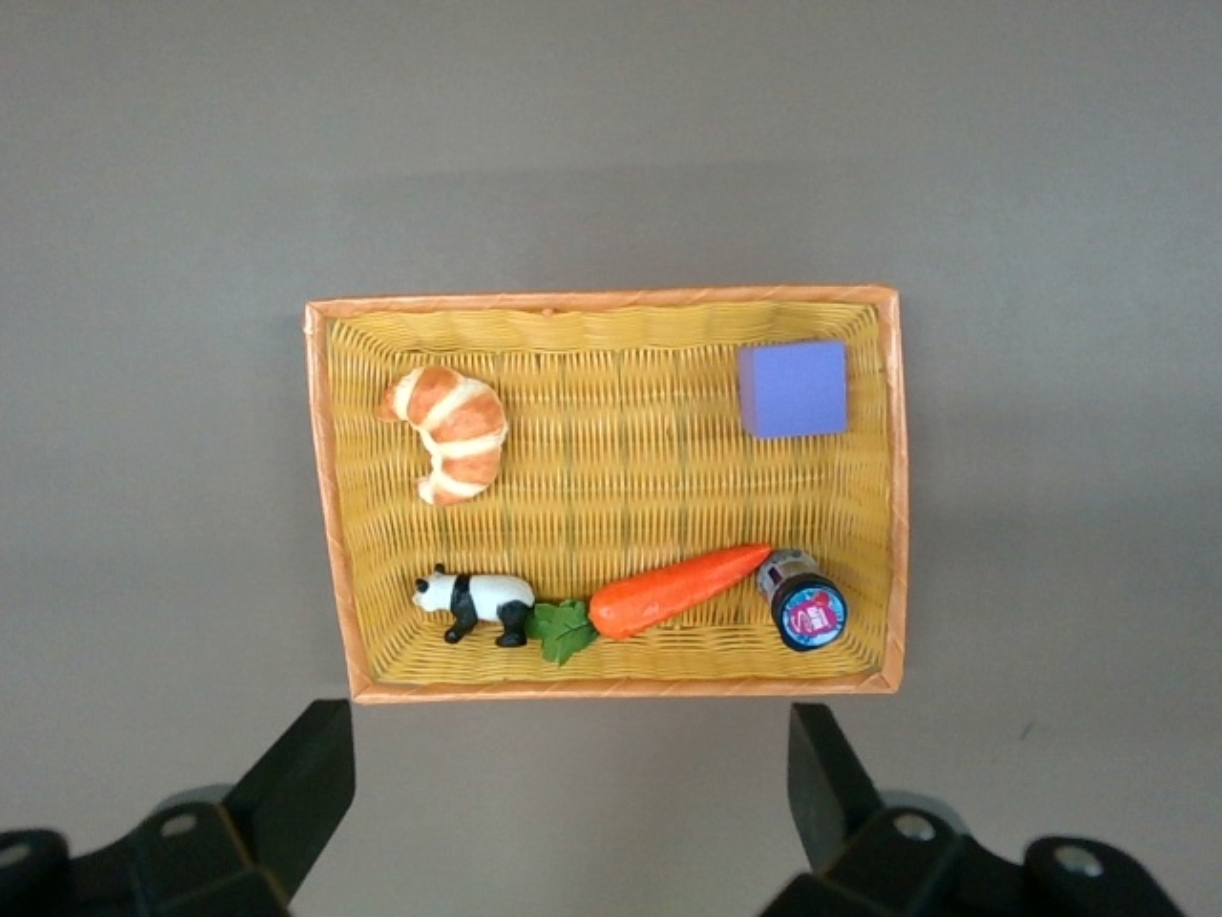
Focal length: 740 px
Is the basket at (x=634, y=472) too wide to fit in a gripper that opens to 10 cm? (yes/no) yes
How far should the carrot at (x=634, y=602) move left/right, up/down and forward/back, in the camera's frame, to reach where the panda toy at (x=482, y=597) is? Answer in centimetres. left by 11.3 cm, up by 0.3 cm, forward by 0.5 cm
